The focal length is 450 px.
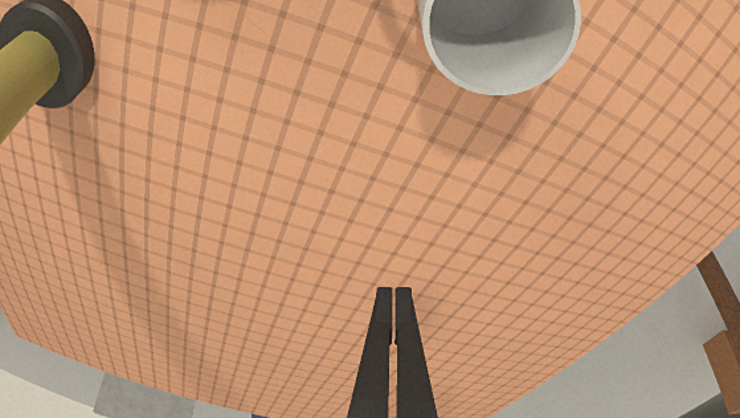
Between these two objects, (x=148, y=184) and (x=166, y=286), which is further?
(x=166, y=286)

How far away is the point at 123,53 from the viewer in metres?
0.279

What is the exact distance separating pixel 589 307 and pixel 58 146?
0.591 metres

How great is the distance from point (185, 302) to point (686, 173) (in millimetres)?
548

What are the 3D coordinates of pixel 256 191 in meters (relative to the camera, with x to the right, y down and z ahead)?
(-0.095, -0.014, 0.368)

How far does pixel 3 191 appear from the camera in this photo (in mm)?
381

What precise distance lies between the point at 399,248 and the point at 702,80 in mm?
302

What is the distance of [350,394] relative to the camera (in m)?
0.664

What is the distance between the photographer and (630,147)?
1.061 feet

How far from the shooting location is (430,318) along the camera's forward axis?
1.633 ft

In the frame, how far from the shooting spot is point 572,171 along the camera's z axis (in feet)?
1.127

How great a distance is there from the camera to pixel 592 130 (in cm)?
31.4

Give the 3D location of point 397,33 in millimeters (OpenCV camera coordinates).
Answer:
(17, -111, 270)

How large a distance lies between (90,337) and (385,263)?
0.507 metres

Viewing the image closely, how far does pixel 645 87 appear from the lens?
0.284 m

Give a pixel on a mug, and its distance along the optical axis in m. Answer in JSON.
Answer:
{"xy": [487, 4], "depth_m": 0.249}
